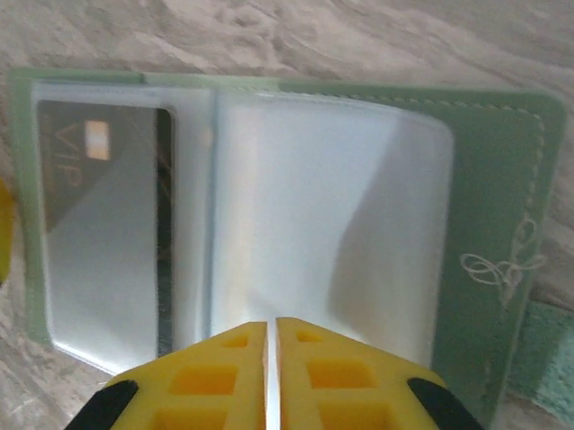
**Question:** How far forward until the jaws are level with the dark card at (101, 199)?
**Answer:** 0.051 metres

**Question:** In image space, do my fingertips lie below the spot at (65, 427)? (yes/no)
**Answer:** no

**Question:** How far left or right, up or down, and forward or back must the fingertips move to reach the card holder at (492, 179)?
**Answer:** 0.046 metres right, 0.039 metres up, 0.004 metres forward

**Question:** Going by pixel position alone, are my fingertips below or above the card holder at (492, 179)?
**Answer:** below

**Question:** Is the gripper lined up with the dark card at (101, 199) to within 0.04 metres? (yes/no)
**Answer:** no

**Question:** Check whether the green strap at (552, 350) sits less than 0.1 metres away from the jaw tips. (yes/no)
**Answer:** yes

